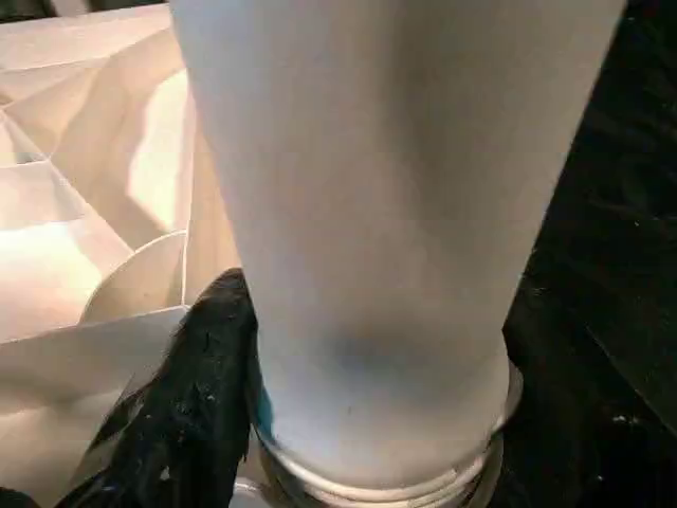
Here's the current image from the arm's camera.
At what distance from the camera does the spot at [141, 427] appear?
0.063 m
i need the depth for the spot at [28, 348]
0.150 m
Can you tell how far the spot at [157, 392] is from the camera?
0.068 m
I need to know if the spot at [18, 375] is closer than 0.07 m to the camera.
Nope
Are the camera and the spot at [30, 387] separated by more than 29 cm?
Nope
